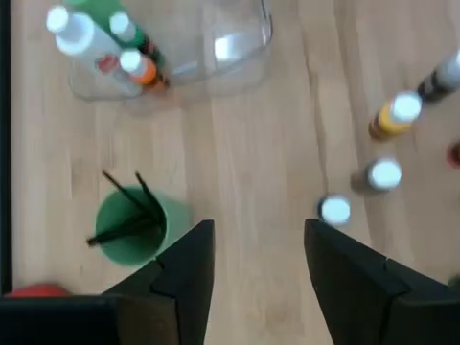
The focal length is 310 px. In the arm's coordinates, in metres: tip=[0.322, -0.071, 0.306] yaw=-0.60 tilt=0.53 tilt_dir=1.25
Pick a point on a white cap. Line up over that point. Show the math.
White cap: pixel (384, 172)
Where the gripper would land: (274, 225)
Gap right in the image ≈ 0.114 m
Gap up in the image ≈ 0.055 m
Image right, in the arm's axes = (cos(yaw), sin(yaw)) = (cos(-0.60), sin(-0.60)) = (0.825, -0.565)
Image up, in the arm's axes = (-sin(yaw), cos(yaw)) = (0.565, 0.825)
Move = gap right × image right + gap up × image up = 0.114 × (0.825, -0.565) + 0.055 × (0.565, 0.825) = (0.125, -0.019) m
New position = tip + move = (0.322, -0.071) + (0.125, -0.019) = (0.447, -0.090) m
Length of the move = √(0.125² + (-0.019)²) = 0.126 m
Lined up before the move (within 0.02 m)? 0.126 ≥ 0.02, so no
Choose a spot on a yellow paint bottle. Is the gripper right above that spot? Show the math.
Yellow paint bottle: pixel (400, 113)
Where the gripper would land: (274, 225)
Gap right in the image ≈ 0.131 m
Gap up in the image ≈ 0.114 m
Image right, in the arm's axes = (cos(yaw), sin(yaw)) = (cos(-0.60), sin(-0.60)) = (0.825, -0.565)
Image up, in the arm's axes = (-sin(yaw), cos(yaw)) = (0.565, 0.825)
Move = gap right × image right + gap up × image up = 0.131 × (0.825, -0.565) + 0.114 × (0.565, 0.825) = (0.172, 0.020) m
New position = tip + move = (0.322, -0.071) + (0.172, 0.020) = (0.494, -0.051) m
Length of the move = √(0.172² + 0.020²) = 0.173 m
Lined up (within 0.02 m)? 0.173 ≥ 0.02, so no
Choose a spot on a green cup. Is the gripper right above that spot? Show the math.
Green cup: pixel (131, 250)
Where the gripper would land: (274, 225)
Gap right in the image ≈ -0.155 m
Gap up in the image ≈ -0.027 m
Image right, in the arm's axes = (cos(yaw), sin(yaw)) = (cos(-0.60), sin(-0.60)) = (0.825, -0.565)
Image up, in the arm's axes = (-sin(yaw), cos(yaw)) = (0.565, 0.825)
Move = gap right × image right + gap up × image up = -0.155 × (0.825, -0.565) + (-0.027) × (0.565, 0.825) = (-0.143, 0.065) m
New position = tip + move = (0.322, -0.071) + (-0.143, 0.065) = (0.179, -0.006) m
Length of the move = √((-0.143)² + 0.065²) = 0.157 m
Lined up (within 0.02 m)? 0.157 ≥ 0.02, so no
